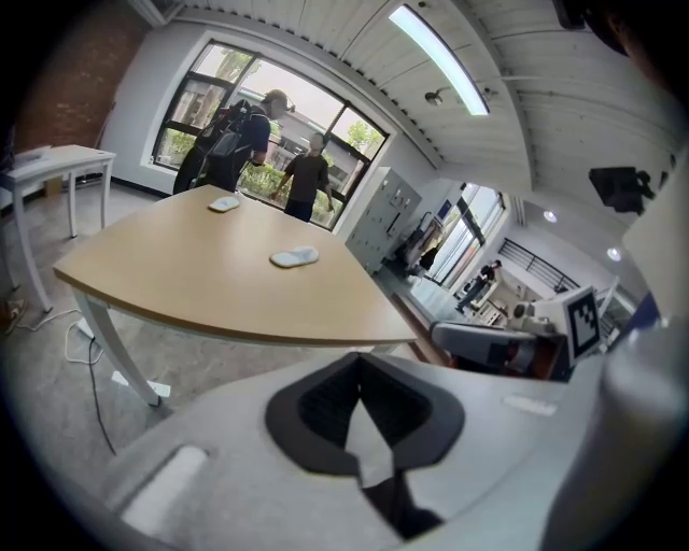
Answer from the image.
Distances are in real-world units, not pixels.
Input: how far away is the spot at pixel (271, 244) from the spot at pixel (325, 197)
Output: 8.2 feet.
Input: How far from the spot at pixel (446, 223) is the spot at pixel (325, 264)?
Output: 14.8 feet.
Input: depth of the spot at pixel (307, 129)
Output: 6.5 feet.
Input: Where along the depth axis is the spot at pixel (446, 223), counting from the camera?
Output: 13.1 feet.
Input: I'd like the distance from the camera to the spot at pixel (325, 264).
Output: 2.2 feet.
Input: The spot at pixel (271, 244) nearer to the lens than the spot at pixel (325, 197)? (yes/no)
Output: Yes.
